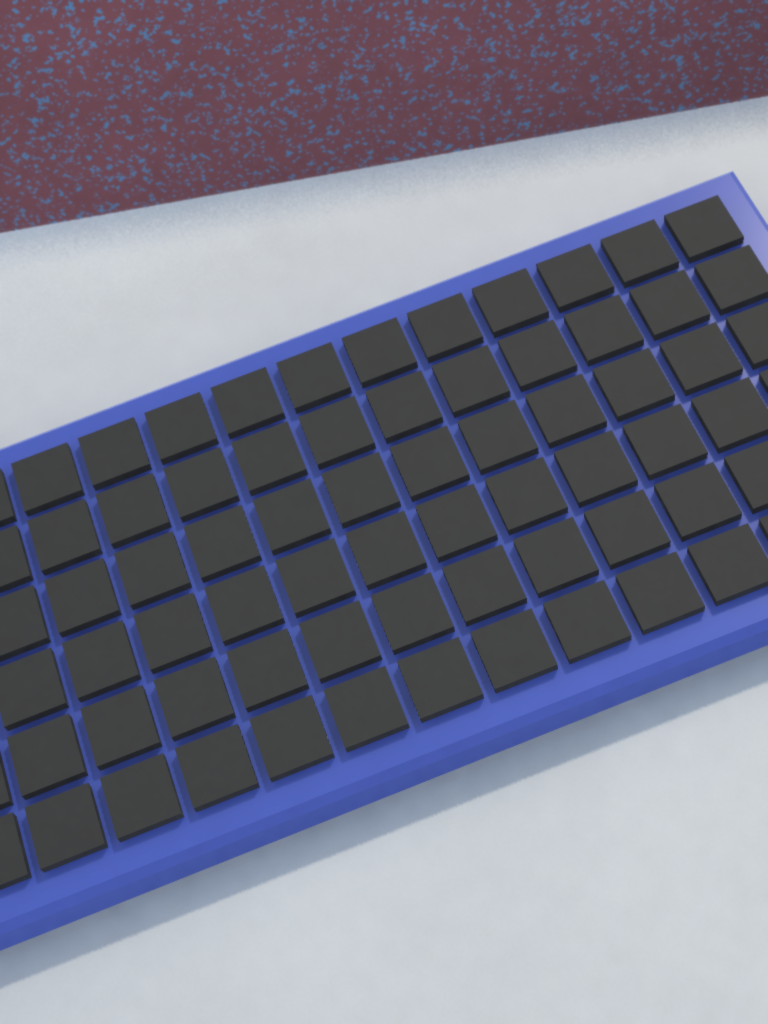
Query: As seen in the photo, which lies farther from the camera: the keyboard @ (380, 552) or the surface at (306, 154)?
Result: The surface at (306, 154).
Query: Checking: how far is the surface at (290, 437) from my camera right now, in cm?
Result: 41.0 centimeters.
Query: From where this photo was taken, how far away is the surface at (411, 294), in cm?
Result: 43.1 centimeters.
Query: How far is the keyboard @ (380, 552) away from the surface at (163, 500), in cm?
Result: 6.2 centimeters.
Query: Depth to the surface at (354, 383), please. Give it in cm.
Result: 41.9 centimeters.
